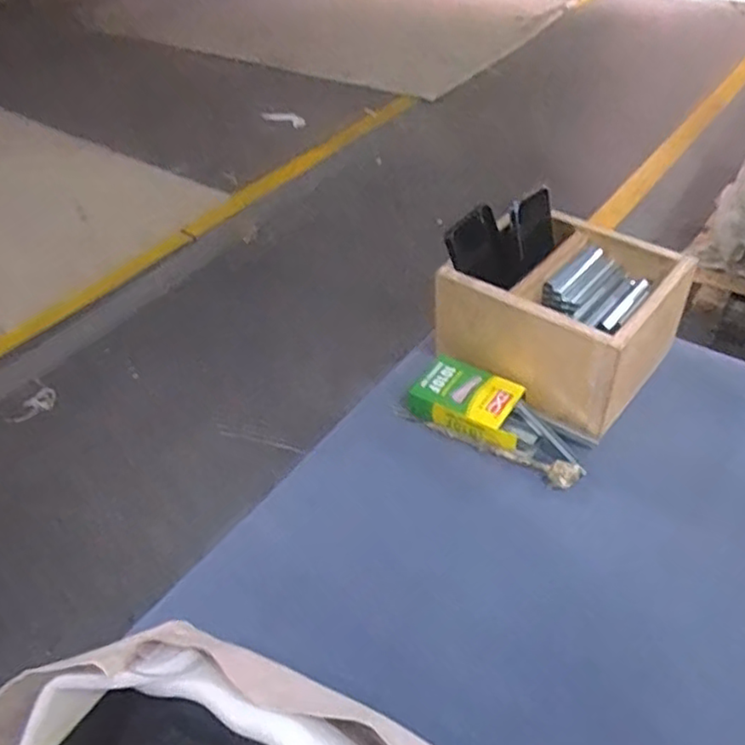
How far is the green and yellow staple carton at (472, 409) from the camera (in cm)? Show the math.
Opposite edges: (406, 395), (517, 436)
True span: about 13.3 cm
Span in pixels = sqrt((517 - 406)^2 + (436 - 395)^2) = 118 px
Focal length: about 650 px
Distance from the camera = focal length * true span / span in pixels = 650 * 13.3 / 118 = 73.3 cm
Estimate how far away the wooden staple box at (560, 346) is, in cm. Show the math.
Opposite edges: (435, 275), (666, 355)
True span: about 28.4 cm
Span in pixels = sqrt((666 - 435)^2 + (355 - 275)^2) = 244 px
Distance from the camera = focal length * true span / span in pixels = 650 * 28.4 / 244 = 75.7 cm
